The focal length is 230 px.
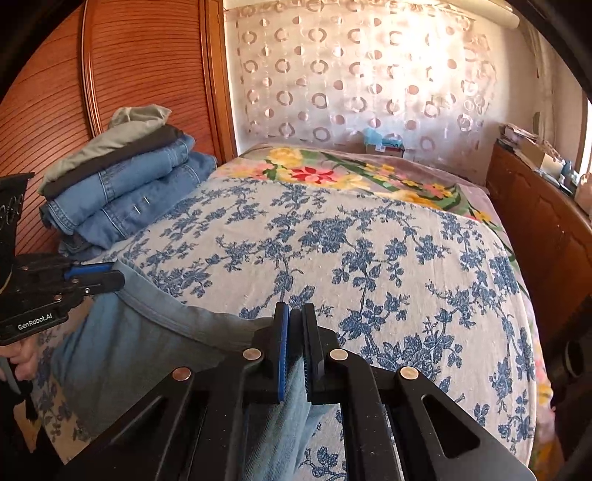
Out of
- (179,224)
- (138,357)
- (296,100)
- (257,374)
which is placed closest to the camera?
(257,374)

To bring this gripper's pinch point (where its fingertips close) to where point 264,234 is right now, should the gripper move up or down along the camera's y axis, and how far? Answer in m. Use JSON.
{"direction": "up", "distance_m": 0.057}

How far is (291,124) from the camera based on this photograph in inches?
72.67

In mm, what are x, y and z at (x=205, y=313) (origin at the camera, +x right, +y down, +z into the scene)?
(-70, 48, 166)

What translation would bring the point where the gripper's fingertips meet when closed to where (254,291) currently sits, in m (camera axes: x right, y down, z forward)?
(-0.036, -0.003, 0.065)

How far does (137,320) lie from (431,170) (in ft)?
4.42

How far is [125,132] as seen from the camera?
21.8 cm

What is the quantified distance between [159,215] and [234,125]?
2.17 meters

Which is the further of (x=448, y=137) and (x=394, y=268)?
(x=448, y=137)

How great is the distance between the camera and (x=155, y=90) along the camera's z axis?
668mm

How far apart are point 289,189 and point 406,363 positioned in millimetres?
273

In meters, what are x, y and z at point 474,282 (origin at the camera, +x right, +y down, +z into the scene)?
(0.186, 0.031, 0.180)

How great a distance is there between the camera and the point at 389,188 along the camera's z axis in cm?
91.2

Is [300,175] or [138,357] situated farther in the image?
[300,175]

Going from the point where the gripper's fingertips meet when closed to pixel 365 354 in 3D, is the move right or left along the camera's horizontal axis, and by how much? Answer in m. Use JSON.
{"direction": "right", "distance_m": 0.049}

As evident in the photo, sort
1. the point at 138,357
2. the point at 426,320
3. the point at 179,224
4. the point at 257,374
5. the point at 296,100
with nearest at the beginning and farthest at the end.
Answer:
the point at 257,374 < the point at 138,357 < the point at 426,320 < the point at 179,224 < the point at 296,100

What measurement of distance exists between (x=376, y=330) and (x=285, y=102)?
82.77 inches

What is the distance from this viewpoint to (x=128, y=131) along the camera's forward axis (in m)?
0.22

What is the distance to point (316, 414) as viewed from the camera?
0.375ft

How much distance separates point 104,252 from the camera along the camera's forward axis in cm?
24.7

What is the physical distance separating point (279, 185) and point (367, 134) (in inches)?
66.33

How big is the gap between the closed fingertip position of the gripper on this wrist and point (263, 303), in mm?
61

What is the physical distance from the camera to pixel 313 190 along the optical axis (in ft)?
1.06

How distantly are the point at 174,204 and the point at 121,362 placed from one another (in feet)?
0.75

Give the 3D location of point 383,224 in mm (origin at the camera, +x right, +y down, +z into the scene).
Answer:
(106, -33, 256)

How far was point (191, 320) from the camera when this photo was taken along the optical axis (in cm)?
15.9

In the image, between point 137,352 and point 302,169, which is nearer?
point 137,352
